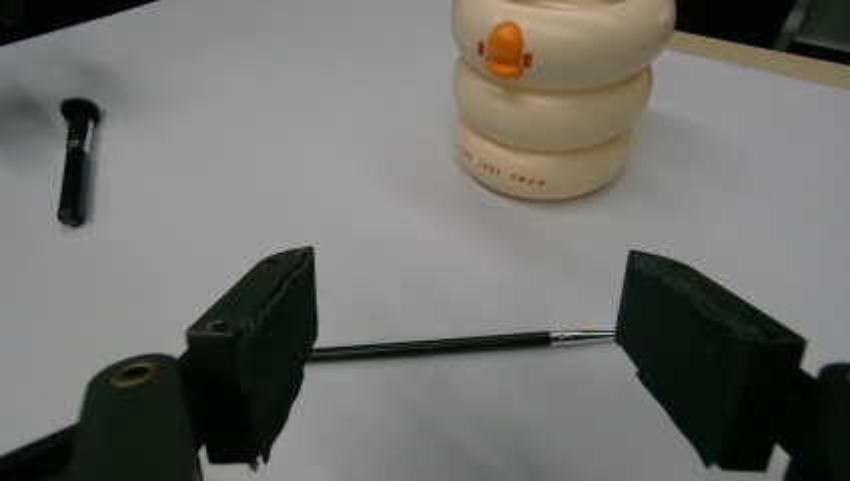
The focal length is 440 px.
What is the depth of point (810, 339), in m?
0.173
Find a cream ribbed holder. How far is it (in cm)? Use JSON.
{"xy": [554, 69], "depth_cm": 18.1}
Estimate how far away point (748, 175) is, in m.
0.244
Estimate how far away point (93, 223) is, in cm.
25.8
